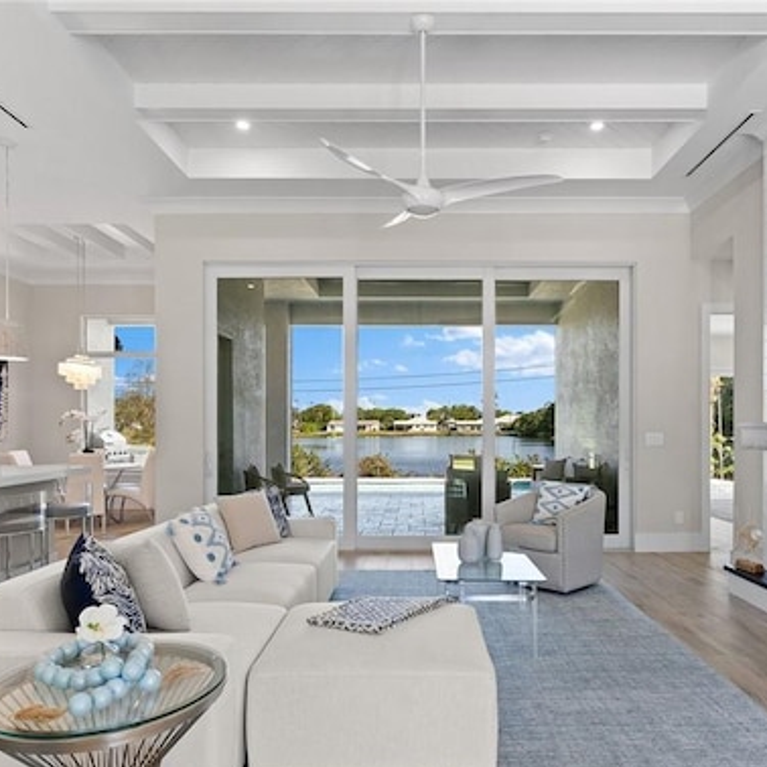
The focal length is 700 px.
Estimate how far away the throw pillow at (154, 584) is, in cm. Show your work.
Endpoints: (132, 536), (178, 632)
Physical size ≈ 38.2 cm
Size in the image = √((178 − 132)² + (632 − 536)²) = 106 px
Distance = focal length × physical size / size in the image = 700 × 38.2 / 106 = 252.3 cm
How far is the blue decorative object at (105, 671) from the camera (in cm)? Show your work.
Endpoints: (37, 689), (153, 644)
Physical size ≈ 29.1 cm
Size in the image = √((153 − 37)² + (689 − 644)²) = 124 px
Distance = focal length × physical size / size in the image = 700 × 29.1 / 124 = 164.3 cm
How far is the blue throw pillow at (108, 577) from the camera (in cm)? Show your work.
Endpoints: (77, 537), (77, 626)
Physical size ≈ 29.4 cm
Size in the image = 626 − 537 = 89 px
Distance = focal length × physical size / size in the image = 700 × 29.4 / 89 = 231.2 cm
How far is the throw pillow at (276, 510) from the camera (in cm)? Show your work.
Endpoints: (268, 483), (288, 536)
Physical size ≈ 38.0 cm
Size in the image = √((288 − 268)² + (536 − 483)²) = 57 px
Distance = focal length × physical size / size in the image = 700 × 38.0 / 57 = 466.7 cm
